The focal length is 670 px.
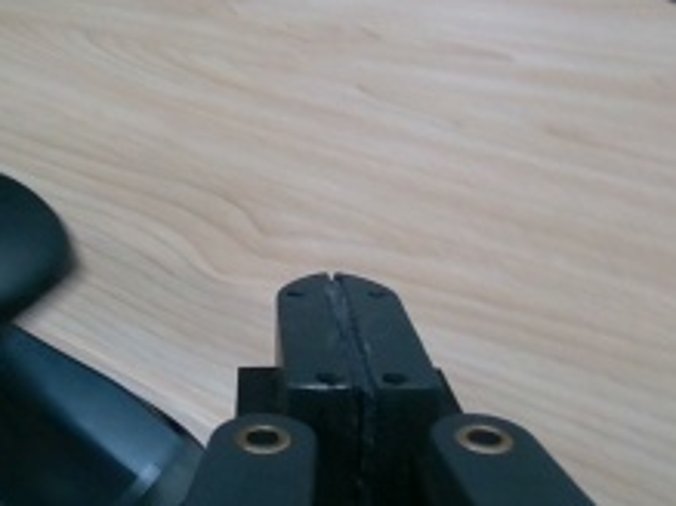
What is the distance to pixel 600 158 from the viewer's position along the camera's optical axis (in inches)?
10.89

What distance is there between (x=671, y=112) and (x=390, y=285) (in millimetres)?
151

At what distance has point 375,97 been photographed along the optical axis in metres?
0.33

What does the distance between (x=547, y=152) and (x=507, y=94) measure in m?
0.05

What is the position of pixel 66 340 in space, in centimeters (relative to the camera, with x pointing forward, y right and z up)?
(22.6, -9.6, -3.1)

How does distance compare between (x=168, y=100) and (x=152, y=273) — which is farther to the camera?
(x=168, y=100)

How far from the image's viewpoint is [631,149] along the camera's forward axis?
279mm

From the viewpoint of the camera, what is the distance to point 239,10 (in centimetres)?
41.8

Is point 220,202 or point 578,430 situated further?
point 220,202

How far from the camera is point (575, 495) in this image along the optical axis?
0.204 feet

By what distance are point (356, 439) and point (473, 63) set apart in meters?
0.30

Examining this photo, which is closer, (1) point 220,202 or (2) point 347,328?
(2) point 347,328

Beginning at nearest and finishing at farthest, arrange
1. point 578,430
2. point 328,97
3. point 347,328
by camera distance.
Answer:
point 347,328
point 578,430
point 328,97

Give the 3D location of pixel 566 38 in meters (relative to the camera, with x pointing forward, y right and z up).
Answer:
(0.352, 0.113, 0.107)

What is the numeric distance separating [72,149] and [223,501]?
296 millimetres

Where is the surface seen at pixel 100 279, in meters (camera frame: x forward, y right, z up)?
(0.248, -0.091, -0.010)

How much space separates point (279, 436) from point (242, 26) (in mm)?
368

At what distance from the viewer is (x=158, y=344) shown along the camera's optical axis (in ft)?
0.73

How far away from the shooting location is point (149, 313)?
0.23m

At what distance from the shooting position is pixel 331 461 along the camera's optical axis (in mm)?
76

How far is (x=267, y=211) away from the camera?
0.27 metres

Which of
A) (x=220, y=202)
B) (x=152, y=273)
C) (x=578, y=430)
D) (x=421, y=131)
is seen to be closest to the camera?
(x=578, y=430)
